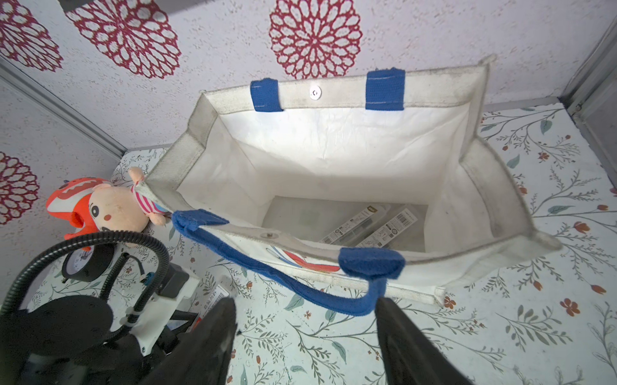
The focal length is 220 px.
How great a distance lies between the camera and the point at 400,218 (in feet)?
1.108

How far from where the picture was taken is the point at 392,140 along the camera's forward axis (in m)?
0.236

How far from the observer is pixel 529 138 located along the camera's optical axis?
368mm

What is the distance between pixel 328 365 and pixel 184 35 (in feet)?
1.931

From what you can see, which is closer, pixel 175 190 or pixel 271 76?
pixel 175 190

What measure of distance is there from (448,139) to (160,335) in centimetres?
39.0

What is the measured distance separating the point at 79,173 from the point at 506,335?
104.6cm

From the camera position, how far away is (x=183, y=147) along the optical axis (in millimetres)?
243

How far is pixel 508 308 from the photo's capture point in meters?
0.273

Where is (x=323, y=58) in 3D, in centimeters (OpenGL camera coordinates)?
(3.4, 24.0, -42.6)

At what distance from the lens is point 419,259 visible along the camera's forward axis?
121 mm

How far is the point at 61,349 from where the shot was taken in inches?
6.73

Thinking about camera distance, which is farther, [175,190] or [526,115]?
[526,115]

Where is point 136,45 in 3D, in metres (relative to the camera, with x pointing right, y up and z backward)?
(-0.353, 0.279, -0.449)

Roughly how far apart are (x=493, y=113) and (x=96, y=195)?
817 millimetres

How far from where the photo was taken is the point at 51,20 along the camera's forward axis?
1.409 feet

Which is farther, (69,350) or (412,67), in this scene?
(412,67)

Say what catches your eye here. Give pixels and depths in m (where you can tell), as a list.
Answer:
- blue handle (333, 302)
- canvas bag (333, 96): 0.246 m
